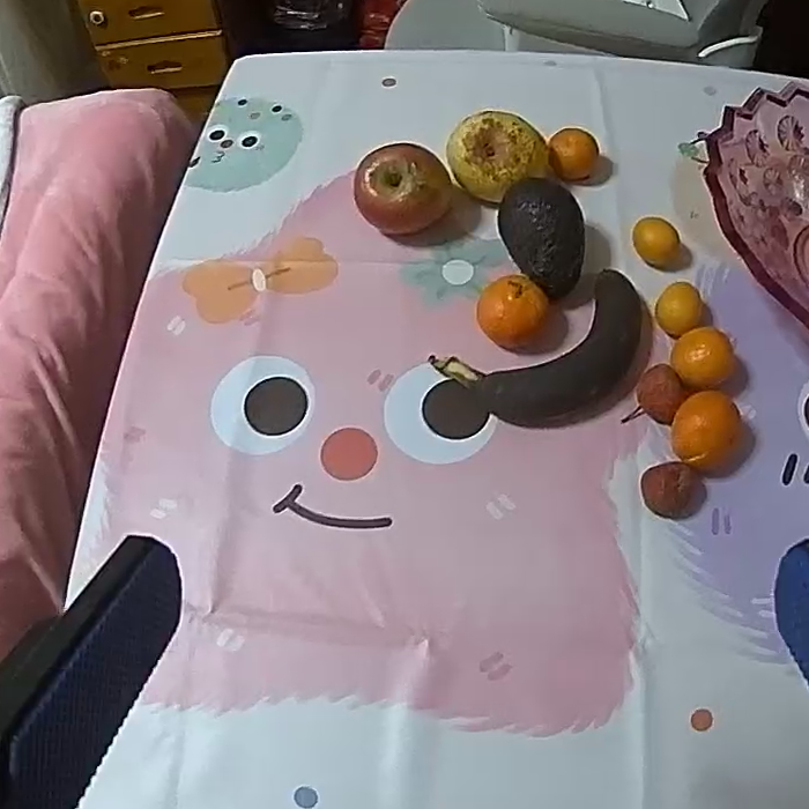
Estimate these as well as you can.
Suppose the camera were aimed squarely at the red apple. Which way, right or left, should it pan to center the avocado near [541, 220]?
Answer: Right
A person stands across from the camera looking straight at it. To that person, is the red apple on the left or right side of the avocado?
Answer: Right
